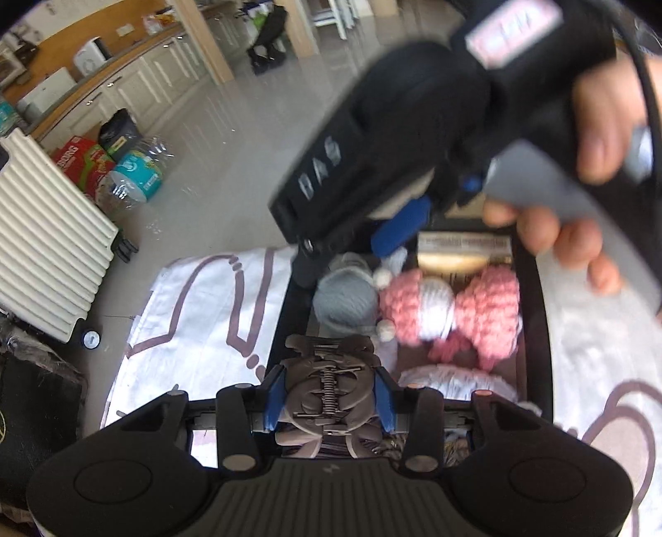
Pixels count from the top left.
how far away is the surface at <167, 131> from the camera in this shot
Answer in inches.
Roughly 47.7in.
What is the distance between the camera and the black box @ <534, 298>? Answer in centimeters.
Roughly 17.7cm.
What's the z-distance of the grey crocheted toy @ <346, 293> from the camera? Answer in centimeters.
Roughly 22.3cm.
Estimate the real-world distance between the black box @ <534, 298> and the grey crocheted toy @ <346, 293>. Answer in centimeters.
Roughly 13.5cm.
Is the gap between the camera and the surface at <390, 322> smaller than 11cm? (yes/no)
No.
